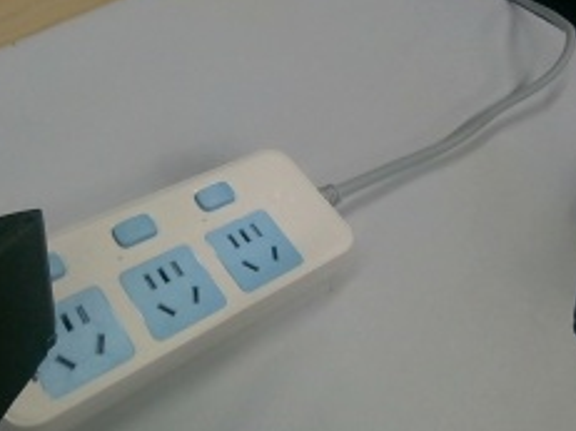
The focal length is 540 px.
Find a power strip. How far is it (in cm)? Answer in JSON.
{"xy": [170, 272], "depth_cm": 22.9}
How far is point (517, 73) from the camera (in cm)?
43.4
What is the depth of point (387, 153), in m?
0.35
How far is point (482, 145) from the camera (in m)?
0.37
